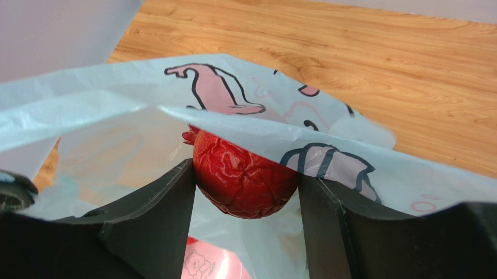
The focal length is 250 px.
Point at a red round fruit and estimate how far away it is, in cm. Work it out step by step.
Position in the image: (247, 184)
Edges: (193, 162), (285, 203)
Size in pixels = sqrt((285 - 193)^2 + (203 - 162)^2) = 101 px
True size: about 5.3 cm
Depth = focal length * true size / size in pixels = 250 * 5.3 / 101 = 13.1 cm
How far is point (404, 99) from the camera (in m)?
0.379
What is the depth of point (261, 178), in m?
0.121
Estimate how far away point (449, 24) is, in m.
0.400
